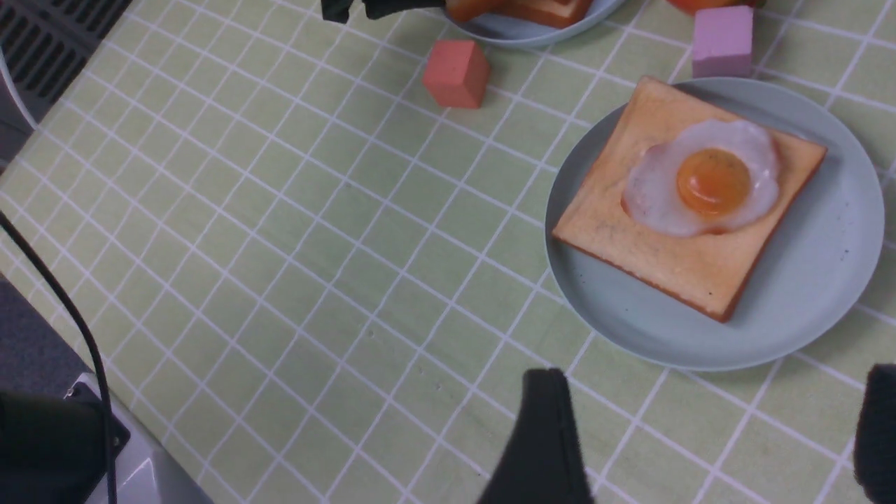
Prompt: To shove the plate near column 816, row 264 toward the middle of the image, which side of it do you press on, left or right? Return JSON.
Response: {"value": "right"}

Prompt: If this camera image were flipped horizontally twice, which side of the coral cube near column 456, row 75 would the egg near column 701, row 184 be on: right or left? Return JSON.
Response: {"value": "right"}

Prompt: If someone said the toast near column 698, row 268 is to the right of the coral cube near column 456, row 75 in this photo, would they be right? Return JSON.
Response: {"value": "yes"}

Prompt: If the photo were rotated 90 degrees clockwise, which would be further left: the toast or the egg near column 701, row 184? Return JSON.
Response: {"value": "the toast"}

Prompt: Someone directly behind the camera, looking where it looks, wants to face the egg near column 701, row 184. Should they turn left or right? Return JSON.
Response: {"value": "right"}

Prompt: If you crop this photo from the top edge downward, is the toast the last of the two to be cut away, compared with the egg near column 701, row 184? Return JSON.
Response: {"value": "yes"}

